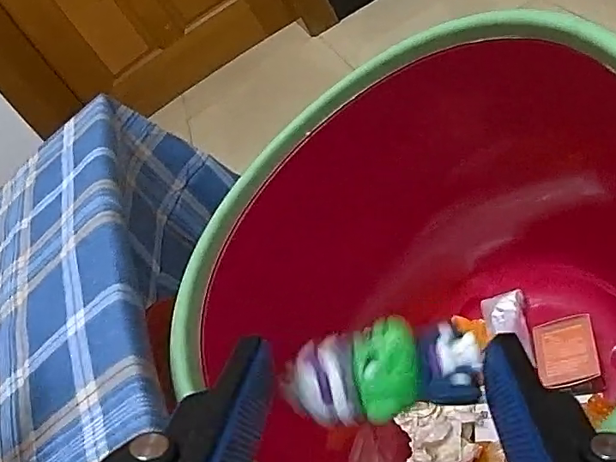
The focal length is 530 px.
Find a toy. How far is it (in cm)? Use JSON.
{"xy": [371, 374], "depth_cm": 11.5}
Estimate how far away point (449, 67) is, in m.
0.273
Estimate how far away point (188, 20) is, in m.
1.600
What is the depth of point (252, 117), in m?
1.420
